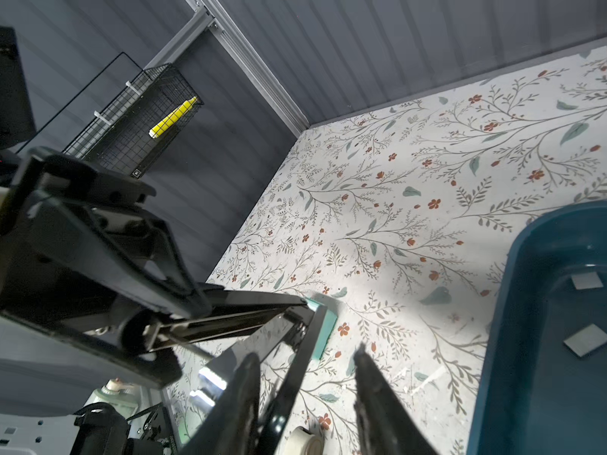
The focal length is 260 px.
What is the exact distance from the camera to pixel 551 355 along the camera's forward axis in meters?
0.20

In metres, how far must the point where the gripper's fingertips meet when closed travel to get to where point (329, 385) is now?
0.25

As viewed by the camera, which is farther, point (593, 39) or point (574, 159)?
point (593, 39)

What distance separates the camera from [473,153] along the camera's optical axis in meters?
0.35

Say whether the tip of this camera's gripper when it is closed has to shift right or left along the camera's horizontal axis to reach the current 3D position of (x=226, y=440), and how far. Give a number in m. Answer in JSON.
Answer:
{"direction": "left", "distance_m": 0.017}

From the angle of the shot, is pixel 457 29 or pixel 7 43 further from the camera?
pixel 457 29

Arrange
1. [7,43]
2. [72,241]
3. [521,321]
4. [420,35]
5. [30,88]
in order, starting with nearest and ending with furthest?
1. [72,241]
2. [7,43]
3. [521,321]
4. [420,35]
5. [30,88]

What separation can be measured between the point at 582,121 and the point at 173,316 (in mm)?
430

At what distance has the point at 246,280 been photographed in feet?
1.82

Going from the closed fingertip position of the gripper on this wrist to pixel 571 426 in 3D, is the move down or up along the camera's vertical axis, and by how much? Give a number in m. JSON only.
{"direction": "down", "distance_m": 0.080}

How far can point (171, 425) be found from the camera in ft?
1.51

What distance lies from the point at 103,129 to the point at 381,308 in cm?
63.8

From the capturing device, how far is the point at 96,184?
13.8cm

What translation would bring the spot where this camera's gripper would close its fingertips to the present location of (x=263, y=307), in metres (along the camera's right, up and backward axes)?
(-0.026, 0.001, -0.069)

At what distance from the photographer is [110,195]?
153 mm

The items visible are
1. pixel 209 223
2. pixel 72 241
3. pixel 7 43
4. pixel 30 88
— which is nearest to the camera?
pixel 72 241

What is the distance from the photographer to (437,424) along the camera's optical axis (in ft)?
0.74

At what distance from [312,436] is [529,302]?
0.778ft

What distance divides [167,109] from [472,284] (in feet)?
2.26

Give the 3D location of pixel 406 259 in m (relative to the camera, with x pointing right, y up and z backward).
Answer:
(0.134, -0.038, -0.330)

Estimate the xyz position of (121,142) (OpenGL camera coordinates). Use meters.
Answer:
(-0.401, 0.177, -0.569)

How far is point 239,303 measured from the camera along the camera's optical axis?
15.6 cm

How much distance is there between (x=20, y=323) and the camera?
113mm

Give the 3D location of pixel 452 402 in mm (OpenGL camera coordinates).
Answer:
(132, -145, -227)

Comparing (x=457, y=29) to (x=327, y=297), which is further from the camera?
(x=457, y=29)

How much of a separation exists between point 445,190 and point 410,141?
0.14 metres

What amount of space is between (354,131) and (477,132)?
0.919ft
